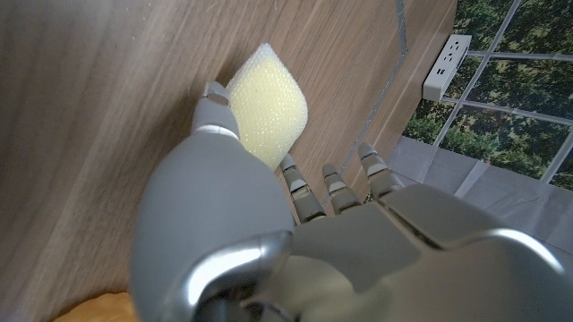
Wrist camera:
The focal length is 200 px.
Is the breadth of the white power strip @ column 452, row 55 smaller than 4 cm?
No.
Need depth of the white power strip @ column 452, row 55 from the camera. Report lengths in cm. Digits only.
51.4
